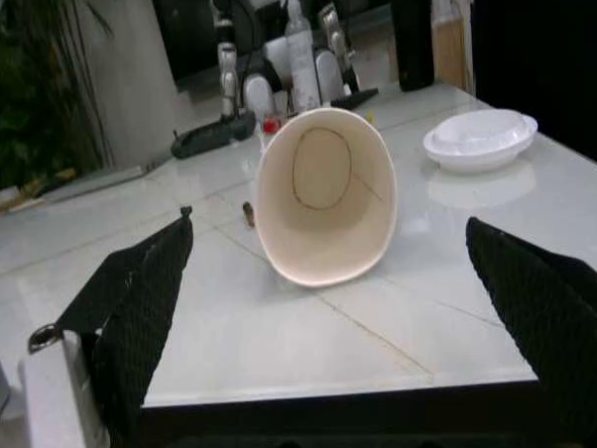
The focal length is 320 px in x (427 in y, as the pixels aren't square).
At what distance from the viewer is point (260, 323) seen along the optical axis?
20.6 centimetres

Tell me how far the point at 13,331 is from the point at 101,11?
9.411 feet

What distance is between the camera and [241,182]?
47.5cm

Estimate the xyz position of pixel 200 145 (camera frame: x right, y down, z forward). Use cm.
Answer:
(-23.6, -14.3, 77.5)

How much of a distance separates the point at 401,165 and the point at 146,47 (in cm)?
274.2

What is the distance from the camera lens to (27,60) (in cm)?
227.8

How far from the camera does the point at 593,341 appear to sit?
71mm

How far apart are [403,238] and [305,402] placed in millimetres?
124

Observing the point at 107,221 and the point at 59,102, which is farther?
the point at 59,102

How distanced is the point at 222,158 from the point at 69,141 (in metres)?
2.58

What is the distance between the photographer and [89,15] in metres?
2.51

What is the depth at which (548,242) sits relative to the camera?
18.9cm

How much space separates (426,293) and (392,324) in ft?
0.09

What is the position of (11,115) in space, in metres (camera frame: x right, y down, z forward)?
(-1.999, -0.567, 2.194)

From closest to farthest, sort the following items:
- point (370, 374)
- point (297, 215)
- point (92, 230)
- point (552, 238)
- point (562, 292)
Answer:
1. point (562, 292)
2. point (370, 374)
3. point (552, 238)
4. point (297, 215)
5. point (92, 230)

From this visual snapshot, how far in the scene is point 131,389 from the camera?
0.253 ft

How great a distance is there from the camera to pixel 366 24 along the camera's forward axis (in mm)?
2120

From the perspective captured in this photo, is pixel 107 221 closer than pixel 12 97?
Yes

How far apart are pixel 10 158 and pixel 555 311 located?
118.64 inches

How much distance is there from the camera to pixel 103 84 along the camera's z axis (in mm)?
2682

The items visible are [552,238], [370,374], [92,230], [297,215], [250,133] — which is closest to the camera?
[370,374]

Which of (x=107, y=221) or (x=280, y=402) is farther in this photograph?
(x=107, y=221)

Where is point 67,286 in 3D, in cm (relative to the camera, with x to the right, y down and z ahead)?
(-25.3, 5.2, 34.8)
